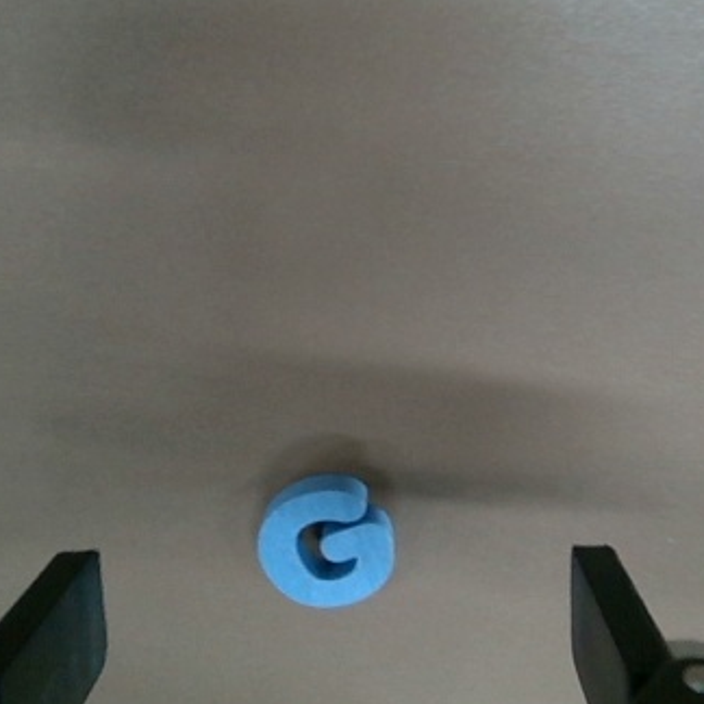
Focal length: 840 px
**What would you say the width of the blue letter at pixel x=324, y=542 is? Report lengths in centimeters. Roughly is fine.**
About 3 cm

